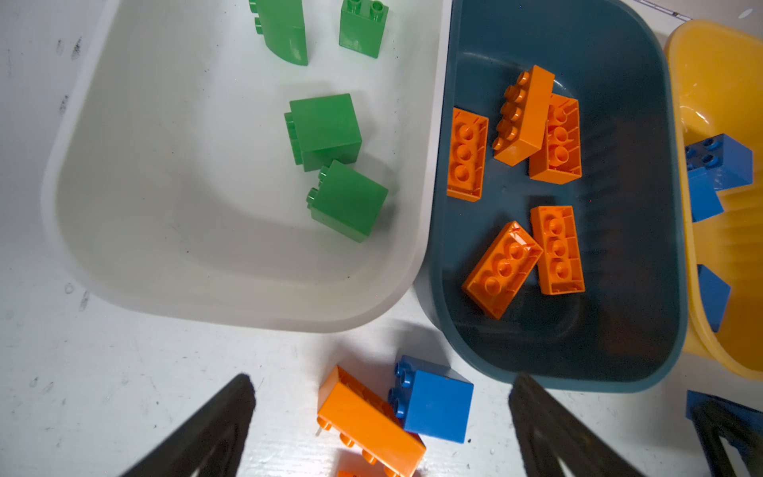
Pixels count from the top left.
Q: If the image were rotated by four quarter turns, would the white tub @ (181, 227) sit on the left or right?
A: left
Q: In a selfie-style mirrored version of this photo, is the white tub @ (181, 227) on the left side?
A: no
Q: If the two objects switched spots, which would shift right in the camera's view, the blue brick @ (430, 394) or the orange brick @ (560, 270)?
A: the blue brick
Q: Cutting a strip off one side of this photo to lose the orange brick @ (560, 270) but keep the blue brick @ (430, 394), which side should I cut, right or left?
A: right
